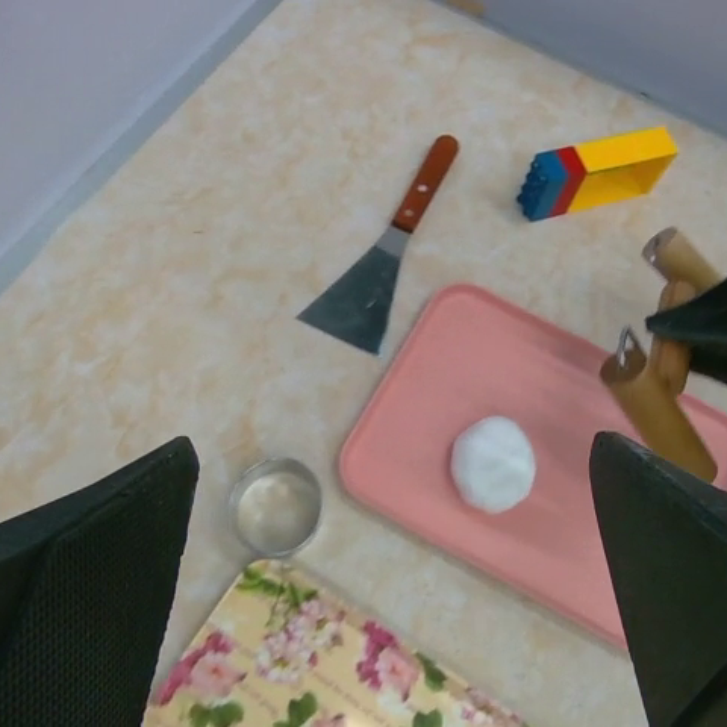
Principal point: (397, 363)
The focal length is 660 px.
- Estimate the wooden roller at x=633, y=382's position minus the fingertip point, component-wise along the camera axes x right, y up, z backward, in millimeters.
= (134, 9, -221)
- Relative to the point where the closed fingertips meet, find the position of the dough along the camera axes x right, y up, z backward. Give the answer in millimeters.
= (72, -59, -353)
